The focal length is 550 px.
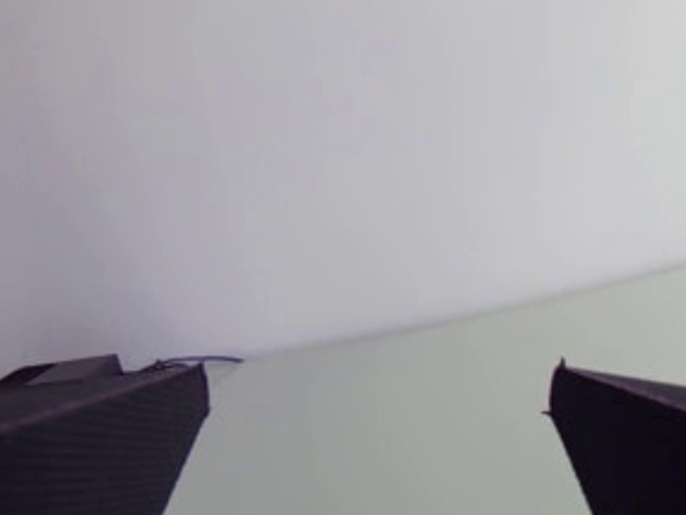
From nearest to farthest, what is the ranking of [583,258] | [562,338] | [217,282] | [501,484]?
[501,484] < [562,338] < [583,258] < [217,282]

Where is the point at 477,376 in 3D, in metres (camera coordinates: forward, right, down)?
(0.584, 0.148, 0.133)

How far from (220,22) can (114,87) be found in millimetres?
196

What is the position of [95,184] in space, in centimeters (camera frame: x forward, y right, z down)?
(80.7, -39.7, -11.4)

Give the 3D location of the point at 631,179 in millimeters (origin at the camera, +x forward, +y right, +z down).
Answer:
(716, 422, -112)

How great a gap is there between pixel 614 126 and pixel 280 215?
0.505 m

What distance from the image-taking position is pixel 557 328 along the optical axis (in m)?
0.649

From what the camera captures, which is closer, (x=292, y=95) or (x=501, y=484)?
(x=501, y=484)

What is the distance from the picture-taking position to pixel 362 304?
2.643 ft

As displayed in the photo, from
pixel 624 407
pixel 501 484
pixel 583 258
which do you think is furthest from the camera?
pixel 583 258

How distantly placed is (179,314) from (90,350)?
202 mm

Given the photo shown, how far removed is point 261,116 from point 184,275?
0.272 meters

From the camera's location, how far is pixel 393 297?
0.798 m

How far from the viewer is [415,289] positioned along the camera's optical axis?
0.791 m

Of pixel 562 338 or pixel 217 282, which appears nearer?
pixel 562 338

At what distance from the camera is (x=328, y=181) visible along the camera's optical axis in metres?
0.769

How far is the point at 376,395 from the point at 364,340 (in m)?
0.207

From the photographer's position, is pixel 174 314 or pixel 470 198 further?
pixel 174 314

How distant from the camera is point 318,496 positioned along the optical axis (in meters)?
0.426

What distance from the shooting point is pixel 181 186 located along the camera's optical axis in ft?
2.603

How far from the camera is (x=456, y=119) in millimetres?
729

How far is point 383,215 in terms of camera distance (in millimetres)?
771

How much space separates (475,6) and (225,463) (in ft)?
2.154
